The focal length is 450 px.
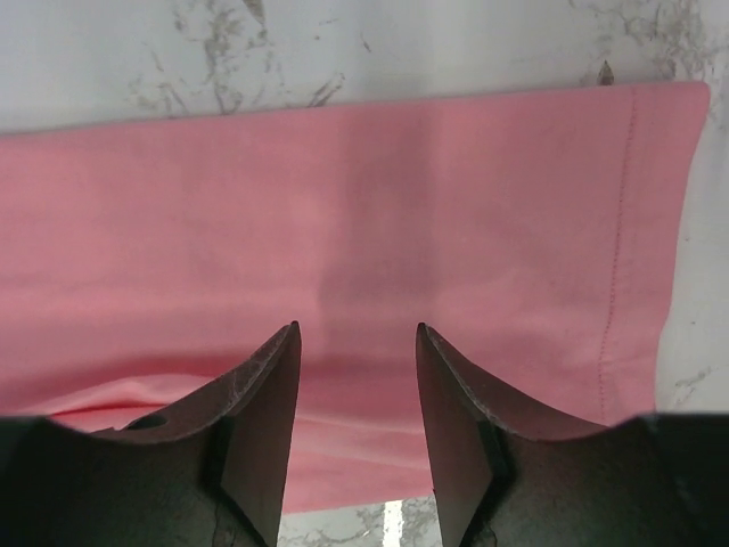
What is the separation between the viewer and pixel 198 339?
0.185 m

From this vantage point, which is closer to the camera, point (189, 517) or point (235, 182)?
point (189, 517)

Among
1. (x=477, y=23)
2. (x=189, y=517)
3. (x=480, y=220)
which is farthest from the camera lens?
(x=480, y=220)

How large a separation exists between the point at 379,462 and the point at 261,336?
0.078m

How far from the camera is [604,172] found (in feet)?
0.555

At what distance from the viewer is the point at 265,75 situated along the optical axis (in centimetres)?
15.6

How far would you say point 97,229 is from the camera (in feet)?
0.558

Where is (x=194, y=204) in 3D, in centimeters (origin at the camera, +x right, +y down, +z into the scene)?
(-6.4, -2.7, 16.8)

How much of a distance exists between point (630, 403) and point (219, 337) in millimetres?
184

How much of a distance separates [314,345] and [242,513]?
11.0cm

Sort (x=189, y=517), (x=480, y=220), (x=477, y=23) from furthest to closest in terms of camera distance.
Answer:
(x=480, y=220) > (x=477, y=23) > (x=189, y=517)

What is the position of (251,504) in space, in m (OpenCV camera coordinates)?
(-0.021, 0.043, 0.084)

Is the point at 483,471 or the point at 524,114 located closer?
the point at 483,471

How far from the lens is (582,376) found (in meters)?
0.197

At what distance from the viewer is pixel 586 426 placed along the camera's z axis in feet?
0.221

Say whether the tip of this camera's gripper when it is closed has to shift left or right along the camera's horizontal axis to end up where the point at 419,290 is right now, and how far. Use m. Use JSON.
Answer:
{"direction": "right", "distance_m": 0.025}

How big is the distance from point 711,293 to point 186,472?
21.6 centimetres

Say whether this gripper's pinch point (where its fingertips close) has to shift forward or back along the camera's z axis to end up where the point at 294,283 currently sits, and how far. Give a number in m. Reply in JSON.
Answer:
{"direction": "forward", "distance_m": 0.030}

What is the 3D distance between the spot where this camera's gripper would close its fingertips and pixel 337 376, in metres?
0.047

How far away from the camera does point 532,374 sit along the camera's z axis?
7.70 inches

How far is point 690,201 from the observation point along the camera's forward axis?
0.175 m

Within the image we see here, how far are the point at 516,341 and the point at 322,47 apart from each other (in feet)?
0.455

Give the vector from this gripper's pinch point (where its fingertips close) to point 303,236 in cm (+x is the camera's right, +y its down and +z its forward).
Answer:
(-2.1, -3.6, 2.5)

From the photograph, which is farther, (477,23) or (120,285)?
(120,285)

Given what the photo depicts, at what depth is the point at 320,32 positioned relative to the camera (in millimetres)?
152

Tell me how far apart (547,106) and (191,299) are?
0.509ft

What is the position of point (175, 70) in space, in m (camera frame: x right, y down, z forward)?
(-0.065, -0.071, 0.154)
